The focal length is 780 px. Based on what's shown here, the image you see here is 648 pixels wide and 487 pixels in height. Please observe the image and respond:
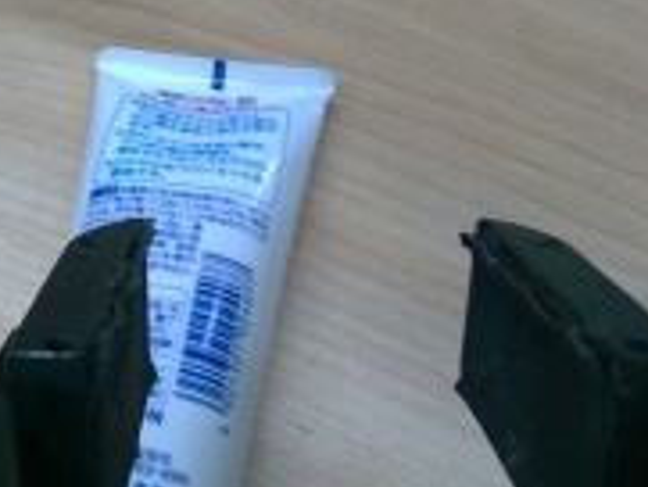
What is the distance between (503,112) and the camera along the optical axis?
0.206 metres

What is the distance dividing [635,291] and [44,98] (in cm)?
15.4

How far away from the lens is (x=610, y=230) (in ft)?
0.633

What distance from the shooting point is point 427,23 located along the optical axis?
218 mm

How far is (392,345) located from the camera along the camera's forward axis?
0.580ft

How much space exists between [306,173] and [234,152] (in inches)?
0.75

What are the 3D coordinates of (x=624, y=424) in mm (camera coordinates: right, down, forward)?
(27, 16, 73)

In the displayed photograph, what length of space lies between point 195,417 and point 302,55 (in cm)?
11.2

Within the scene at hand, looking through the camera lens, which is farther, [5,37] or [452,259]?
[5,37]

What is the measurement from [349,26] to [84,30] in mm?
74

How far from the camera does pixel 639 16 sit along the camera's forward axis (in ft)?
0.730

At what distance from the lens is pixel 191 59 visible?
0.649 feet

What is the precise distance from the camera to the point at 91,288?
0.275 ft

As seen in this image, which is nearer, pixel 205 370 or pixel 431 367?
pixel 205 370

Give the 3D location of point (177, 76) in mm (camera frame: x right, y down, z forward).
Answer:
(-38, -43, 195)

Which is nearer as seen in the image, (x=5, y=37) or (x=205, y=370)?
(x=205, y=370)

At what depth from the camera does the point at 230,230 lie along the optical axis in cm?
16.0
